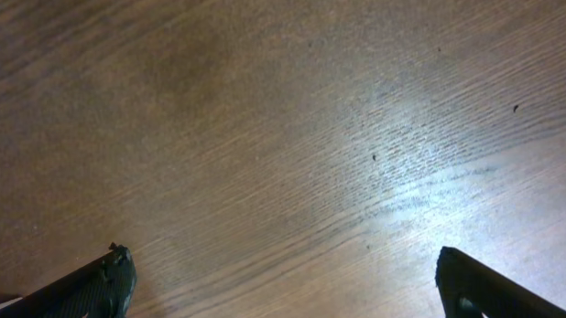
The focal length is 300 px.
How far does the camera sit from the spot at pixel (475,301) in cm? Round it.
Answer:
About 8 cm
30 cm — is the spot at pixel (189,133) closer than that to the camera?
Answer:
Yep
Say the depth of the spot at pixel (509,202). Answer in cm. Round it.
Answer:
About 22 cm
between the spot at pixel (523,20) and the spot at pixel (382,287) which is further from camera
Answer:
The spot at pixel (382,287)
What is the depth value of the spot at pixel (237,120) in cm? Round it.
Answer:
About 16 cm
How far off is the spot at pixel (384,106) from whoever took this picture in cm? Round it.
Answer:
About 17 cm
